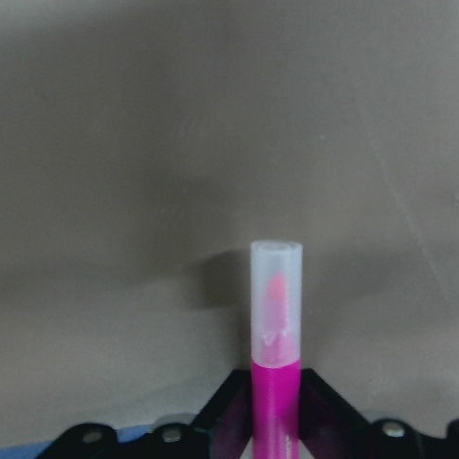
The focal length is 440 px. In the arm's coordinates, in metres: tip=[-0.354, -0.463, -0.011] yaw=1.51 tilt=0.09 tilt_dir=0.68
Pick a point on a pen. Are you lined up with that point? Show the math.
Pen: pixel (273, 368)
Going straight down, the gripper lands at: (271, 390)
Offset right in the image: about -0.002 m
Offset up in the image: about 0.020 m
Image right, in the arm's axes = (cos(yaw), sin(yaw)) = (cos(1.51), sin(1.51)) = (0.061, 0.998)
Image up, in the arm's axes = (-sin(yaw), cos(yaw)) = (-0.998, 0.061)
Move = offset right * image right + offset up * image up = -0.002 * (0.061, 0.998) + 0.020 * (-0.998, 0.061) = (-0.020, -0.001) m
New position = tip + move = (-0.354, -0.463) + (-0.020, -0.001) = (-0.374, -0.464) m
Length of the move = sqrt((-0.020)^2 + (-0.001)^2) = 0.02002 m
Lined up (within 0.02 m)? 0.02002 >= 0.02, so no
